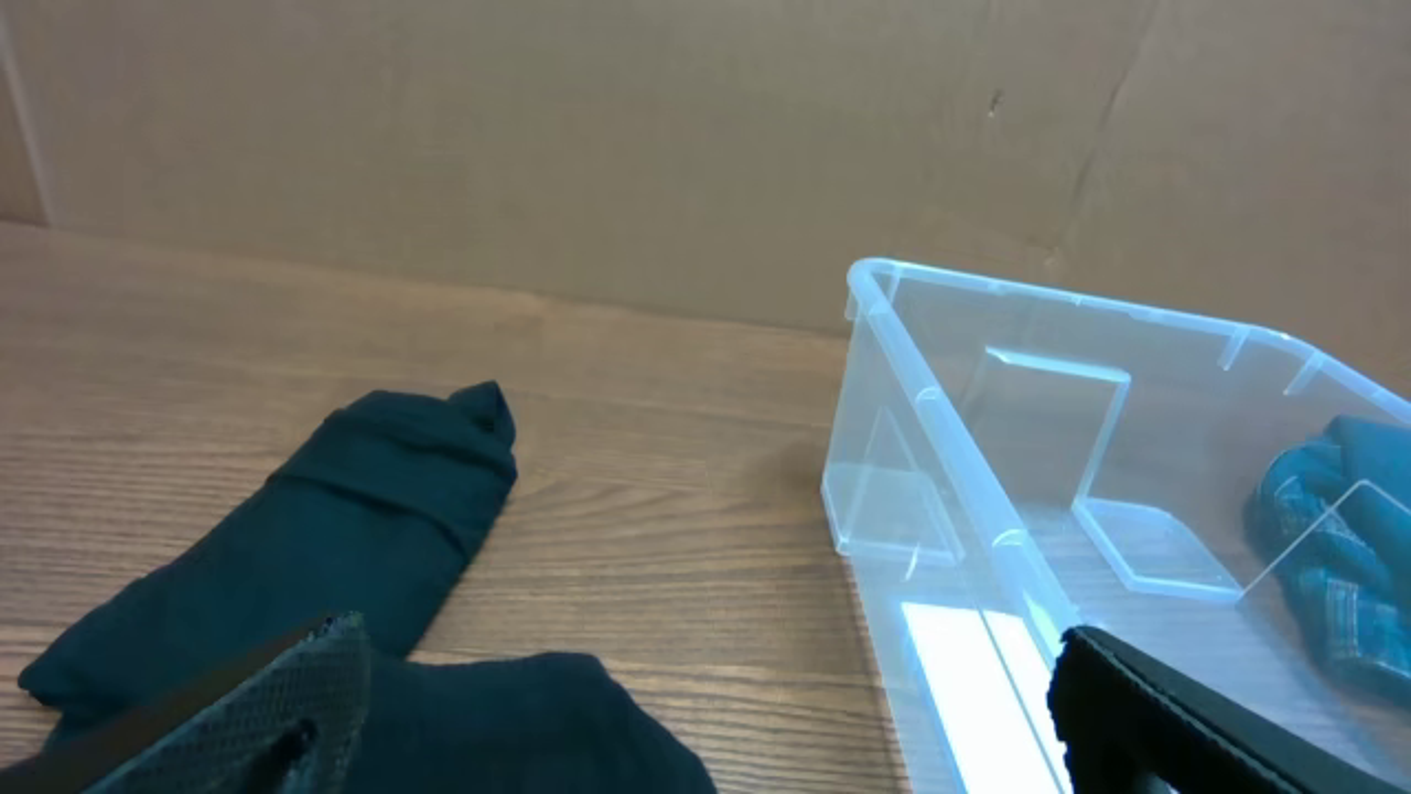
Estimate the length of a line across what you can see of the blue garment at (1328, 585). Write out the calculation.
Physical span: about 12.8 cm
Edges: (1328, 428), (1328, 671)
Span in the image = 671 - 428 = 243 px
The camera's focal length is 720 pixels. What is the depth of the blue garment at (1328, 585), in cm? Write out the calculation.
Distance from the camera = focal length * physical span / span in the image = 720 * 12.8 / 243 = 37.9 cm
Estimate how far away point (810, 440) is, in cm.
48.1
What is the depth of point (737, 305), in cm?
63.3
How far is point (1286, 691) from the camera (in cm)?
35.6
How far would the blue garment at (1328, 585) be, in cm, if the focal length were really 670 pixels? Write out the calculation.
Distance from the camera = focal length * physical span / span in the image = 670 * 12.8 / 243 = 35.3 cm
